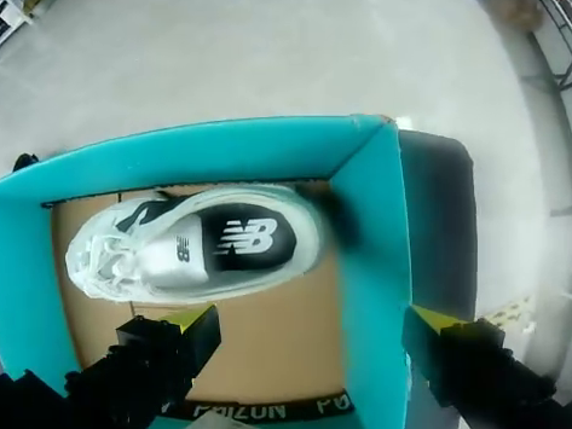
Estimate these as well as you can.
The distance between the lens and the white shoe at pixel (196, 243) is 19 cm.
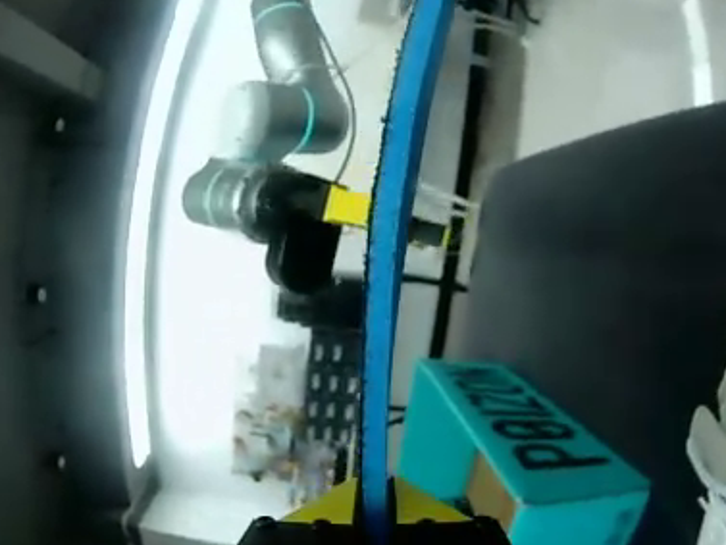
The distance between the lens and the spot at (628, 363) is 36 cm.
